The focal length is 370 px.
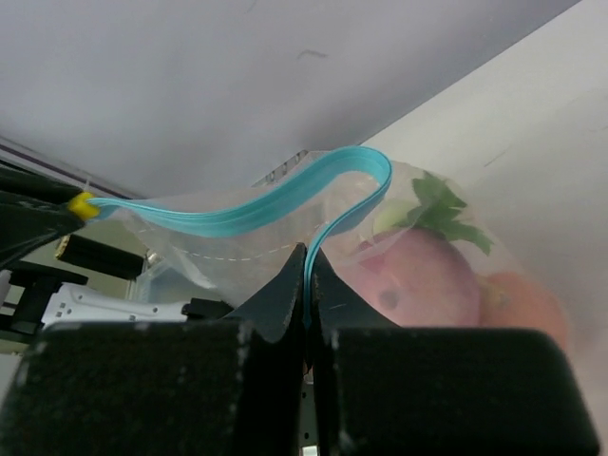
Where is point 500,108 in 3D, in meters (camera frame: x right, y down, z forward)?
(0.203, -0.128, 0.389)

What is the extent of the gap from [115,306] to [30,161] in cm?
31.0

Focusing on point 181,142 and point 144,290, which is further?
point 144,290

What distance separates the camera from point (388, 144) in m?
0.481

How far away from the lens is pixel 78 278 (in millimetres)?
469

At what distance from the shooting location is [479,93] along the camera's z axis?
16.32 inches

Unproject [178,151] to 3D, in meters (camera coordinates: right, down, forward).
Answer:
(-0.202, -0.122, 0.575)

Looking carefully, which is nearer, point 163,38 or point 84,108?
point 163,38

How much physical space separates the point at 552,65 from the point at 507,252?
0.200 m

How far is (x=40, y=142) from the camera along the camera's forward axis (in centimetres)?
54.1

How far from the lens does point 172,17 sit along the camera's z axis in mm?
407

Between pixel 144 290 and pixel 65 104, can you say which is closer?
pixel 65 104

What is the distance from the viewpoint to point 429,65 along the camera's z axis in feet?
1.543

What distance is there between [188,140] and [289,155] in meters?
0.155

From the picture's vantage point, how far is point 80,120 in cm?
51.3

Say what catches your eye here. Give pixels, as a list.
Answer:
- pinkish purple onion [432, 271]

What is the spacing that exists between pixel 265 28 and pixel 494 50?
27.9cm

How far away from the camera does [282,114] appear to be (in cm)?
52.7
